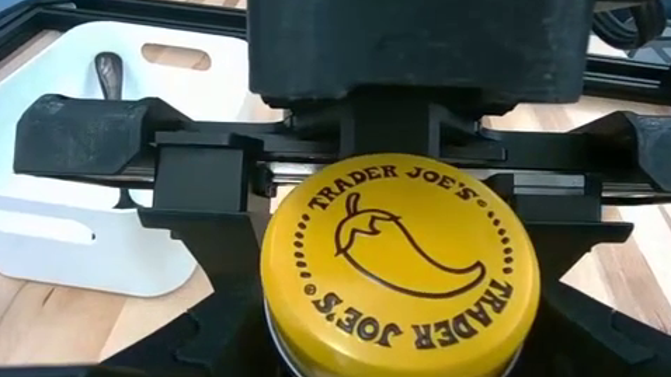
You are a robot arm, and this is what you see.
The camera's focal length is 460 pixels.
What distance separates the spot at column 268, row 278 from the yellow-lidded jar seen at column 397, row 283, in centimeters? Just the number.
2.1

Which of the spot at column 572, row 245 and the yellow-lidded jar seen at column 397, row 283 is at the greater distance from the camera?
spot at column 572, row 245

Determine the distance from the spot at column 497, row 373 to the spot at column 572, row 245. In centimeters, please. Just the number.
5.5

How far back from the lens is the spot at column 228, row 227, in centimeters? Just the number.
10.8

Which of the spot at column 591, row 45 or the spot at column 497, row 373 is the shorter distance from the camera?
spot at column 497, row 373

